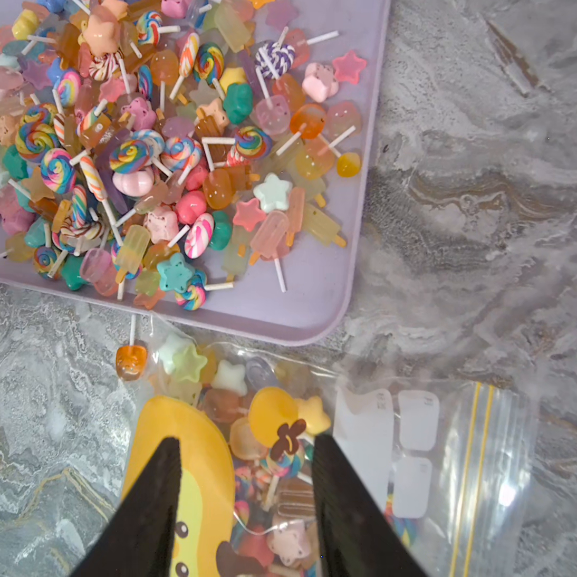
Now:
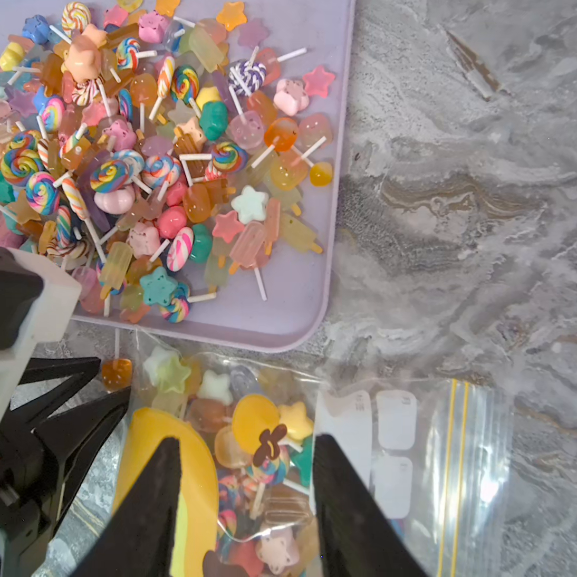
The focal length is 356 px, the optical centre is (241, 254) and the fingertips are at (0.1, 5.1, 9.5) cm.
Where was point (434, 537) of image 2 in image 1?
[448, 537]
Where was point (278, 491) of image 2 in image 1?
[293, 484]
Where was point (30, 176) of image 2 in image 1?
[46, 153]
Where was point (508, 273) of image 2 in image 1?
[536, 277]
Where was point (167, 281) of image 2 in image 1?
[185, 268]
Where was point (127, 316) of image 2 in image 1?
[141, 301]
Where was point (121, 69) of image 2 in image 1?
[141, 44]
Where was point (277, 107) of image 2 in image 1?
[305, 93]
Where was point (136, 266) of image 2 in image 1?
[153, 251]
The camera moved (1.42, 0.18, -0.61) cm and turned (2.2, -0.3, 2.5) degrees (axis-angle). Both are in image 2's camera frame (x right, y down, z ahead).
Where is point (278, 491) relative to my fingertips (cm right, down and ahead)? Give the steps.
Match in image 1: (293, 484)
Lens distortion: small
Corrected for the turn = (293, 484) rotated by (-2.2, 0.3, -2.5) degrees = (307, 501)
Parallax in x = 307 - 278 = 29 px
Pixels from centre = 307 - 241 = 66 px
Depth = (focal length * move right - pixels from centre * move ahead) / parallax = (356 * 1.42 - 66 * (-0.61)) / 29 = (505.52 - (-40.26)) / 29 = 545.78 / 29 = 18.8 cm
Right of the camera: about 1.9 cm
Down from the camera: about 11.7 cm
Offset = (right, down, depth) - fingertips = (1.9, 11.7, 18.8) - (0.1, 5.1, 9.5) = (1.8, 6.6, 9.3) cm
Between the fingers? no
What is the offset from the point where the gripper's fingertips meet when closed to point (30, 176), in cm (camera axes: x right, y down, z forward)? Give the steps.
Match in image 1: (46, 153)
Lens distortion: small
Corrected for the turn = (46, 153) rotated by (-2.2, 0.3, -2.5) degrees = (46, 176)
Parallax in x = 46 - 30 = 16 px
Pixels from centre = 46 - 241 = -195 px
Depth = (focal length * move right - pixels from centre * move ahead) / parallax = (356 * 1.42 - (-195) * (-0.61)) / 16 = (505.52 - 118.95) / 16 = 386.57 / 16 = 24.2 cm
Right of the camera: about -14.4 cm
Down from the camera: about -4.9 cm
Offset = (right, down, depth) - fingertips = (-14.4, -4.9, 24.2) - (0.1, 5.1, 9.5) = (-14.5, -10.0, 14.7) cm
Between the fingers? no
